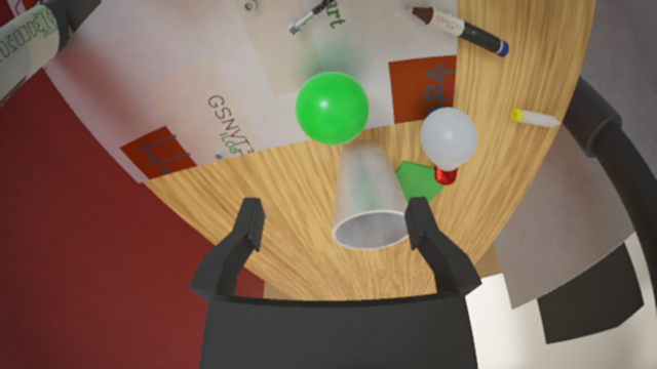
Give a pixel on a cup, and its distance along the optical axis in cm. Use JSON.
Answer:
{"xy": [365, 195], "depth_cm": 19.3}

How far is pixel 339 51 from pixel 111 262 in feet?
1.831

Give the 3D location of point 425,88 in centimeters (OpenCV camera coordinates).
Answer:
(8.5, -8.5, 19.8)

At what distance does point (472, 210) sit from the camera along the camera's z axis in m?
0.362

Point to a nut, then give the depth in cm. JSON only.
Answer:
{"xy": [245, 7], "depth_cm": 13.9}

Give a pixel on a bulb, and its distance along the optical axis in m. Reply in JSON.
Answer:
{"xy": [448, 141], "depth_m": 0.185}

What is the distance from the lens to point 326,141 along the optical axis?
177mm

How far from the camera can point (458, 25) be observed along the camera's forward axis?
137 mm

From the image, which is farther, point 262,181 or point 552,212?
point 552,212

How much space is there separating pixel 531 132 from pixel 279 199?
335mm

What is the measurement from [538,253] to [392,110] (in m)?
0.730

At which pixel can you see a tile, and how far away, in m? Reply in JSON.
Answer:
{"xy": [418, 180], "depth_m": 0.293}

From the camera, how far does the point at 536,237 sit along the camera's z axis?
56.8 centimetres

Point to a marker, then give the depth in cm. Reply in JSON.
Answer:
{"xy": [461, 29], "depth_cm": 13.9}

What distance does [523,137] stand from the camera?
0.778 ft

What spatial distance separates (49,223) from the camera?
0.233 m

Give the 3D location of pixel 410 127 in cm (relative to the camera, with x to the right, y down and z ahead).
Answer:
(8.1, -5.6, 23.4)

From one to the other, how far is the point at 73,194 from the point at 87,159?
80mm

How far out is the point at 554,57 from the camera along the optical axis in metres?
0.152

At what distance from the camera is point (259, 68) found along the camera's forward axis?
0.596ft

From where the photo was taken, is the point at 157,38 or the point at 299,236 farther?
the point at 299,236

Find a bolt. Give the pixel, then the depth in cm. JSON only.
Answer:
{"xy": [307, 17], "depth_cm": 14.5}

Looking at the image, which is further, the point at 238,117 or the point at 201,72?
the point at 238,117
